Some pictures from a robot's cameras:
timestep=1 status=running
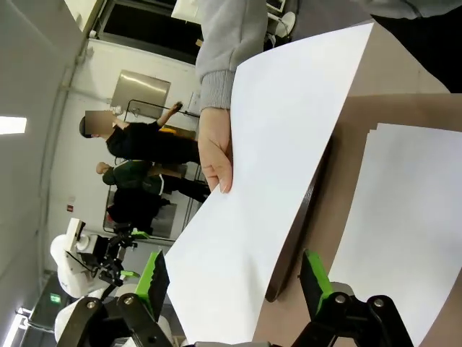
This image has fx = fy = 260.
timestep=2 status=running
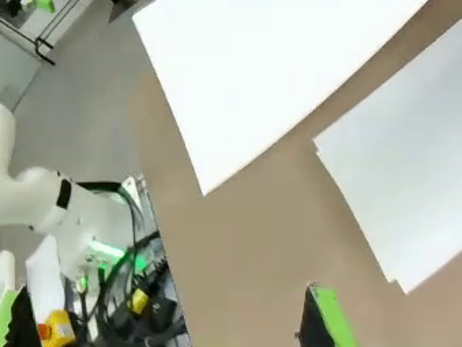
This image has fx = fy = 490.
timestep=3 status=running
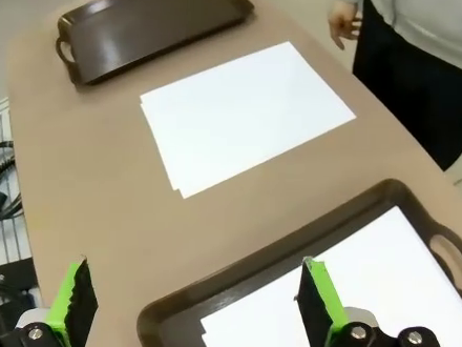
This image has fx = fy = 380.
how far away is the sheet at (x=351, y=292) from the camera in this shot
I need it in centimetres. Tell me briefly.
44 cm, roughly.

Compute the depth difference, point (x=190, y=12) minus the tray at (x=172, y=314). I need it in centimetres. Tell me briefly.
Point (x=190, y=12) is farther by 31 cm.

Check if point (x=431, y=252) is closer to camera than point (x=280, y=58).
Yes.

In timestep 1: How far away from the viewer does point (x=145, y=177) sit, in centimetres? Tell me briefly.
Depth: 331 cm.

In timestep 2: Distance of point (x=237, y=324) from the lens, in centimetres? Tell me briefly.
54 cm, roughly.

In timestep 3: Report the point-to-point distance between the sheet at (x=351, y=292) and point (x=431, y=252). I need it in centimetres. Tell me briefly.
I'd say 12 cm.

